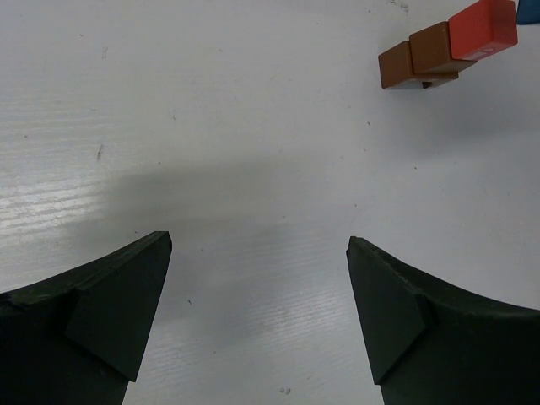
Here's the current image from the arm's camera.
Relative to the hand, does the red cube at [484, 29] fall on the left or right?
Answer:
Right, that's it.
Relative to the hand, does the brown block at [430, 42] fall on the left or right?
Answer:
Right, that's it.
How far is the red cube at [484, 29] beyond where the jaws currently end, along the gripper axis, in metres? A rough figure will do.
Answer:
It's 0.15 metres.
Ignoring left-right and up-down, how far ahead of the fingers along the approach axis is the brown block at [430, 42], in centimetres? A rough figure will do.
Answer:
17 centimetres.
